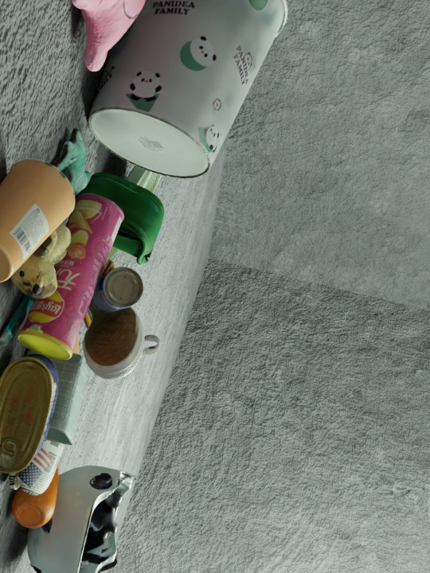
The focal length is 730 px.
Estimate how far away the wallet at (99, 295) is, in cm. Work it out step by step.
Edge pixels: (111, 259), (87, 327)
True size parallel to the image plane ≈ 12.8 cm
Size in the image = √((111 - 87)² + (327 - 259)²) = 72 px
Depth = focal length × true size / size in the image = 730 × 12.8 / 72 = 129.8 cm
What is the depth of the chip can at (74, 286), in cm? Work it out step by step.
Edge pixels: (108, 199), (40, 355)
True size parallel to the image plane ≈ 21.7 cm
Size in the image = √((108 - 40)² + (355 - 199)²) = 170 px
Depth = focal length × true size / size in the image = 730 × 21.7 / 170 = 93.2 cm
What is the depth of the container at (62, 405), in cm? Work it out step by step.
Edge pixels: (73, 355), (69, 445)
True size parallel to the image plane ≈ 12.5 cm
Size in the image = √((73 - 69)² + (445 - 355)²) = 90 px
Depth = focal length × true size / size in the image = 730 × 12.5 / 90 = 101.4 cm
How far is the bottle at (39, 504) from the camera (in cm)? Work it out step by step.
Edge pixels: (56, 470), (20, 525)
True size parallel to the image plane ≈ 10.6 cm
Size in the image = √((56 - 20)² + (525 - 470)²) = 66 px
Depth = focal length × true size / size in the image = 730 × 10.6 / 66 = 117.2 cm
